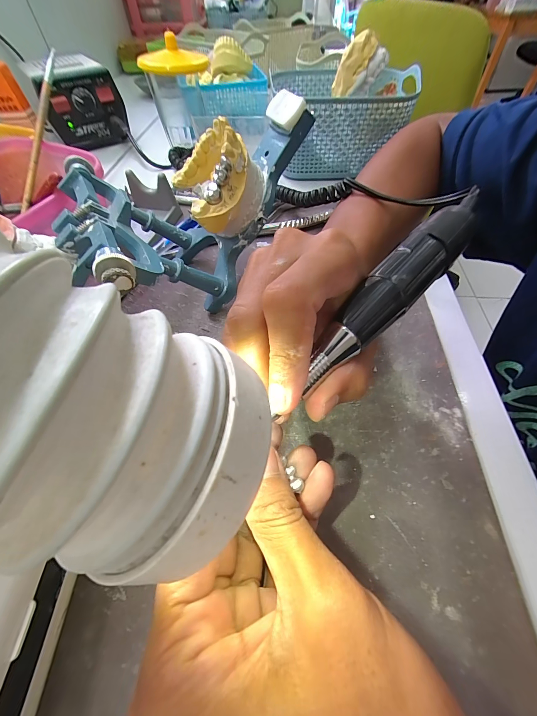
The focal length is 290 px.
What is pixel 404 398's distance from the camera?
0.606 feet

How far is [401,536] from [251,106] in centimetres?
54.4

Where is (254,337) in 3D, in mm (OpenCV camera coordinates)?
(-6, -8, 115)

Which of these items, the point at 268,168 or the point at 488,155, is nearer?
the point at 268,168

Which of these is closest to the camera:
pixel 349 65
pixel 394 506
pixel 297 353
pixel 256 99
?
pixel 297 353

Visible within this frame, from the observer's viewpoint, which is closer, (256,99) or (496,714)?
(496,714)

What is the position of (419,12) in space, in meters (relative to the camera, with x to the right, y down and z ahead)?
(0.335, -0.763, 0.624)

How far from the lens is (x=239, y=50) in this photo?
0.440 metres

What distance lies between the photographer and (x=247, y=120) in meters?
0.333

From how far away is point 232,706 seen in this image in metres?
0.069

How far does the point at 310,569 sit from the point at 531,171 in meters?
0.303

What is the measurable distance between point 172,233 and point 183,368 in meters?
0.216

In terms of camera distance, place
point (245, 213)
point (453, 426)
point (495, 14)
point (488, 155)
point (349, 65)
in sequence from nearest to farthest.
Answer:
point (453, 426)
point (245, 213)
point (488, 155)
point (349, 65)
point (495, 14)

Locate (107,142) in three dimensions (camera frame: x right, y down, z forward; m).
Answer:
(-0.245, -0.330, 0.446)

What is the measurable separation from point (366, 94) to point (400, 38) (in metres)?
0.560

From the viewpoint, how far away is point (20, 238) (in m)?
0.171

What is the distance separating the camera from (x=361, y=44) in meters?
0.283

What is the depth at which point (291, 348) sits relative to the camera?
0.348ft

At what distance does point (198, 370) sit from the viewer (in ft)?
0.213

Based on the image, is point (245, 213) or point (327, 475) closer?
point (327, 475)

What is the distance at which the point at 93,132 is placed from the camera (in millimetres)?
430

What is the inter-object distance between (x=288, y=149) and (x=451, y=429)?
0.694ft

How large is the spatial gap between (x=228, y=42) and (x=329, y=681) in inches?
25.93
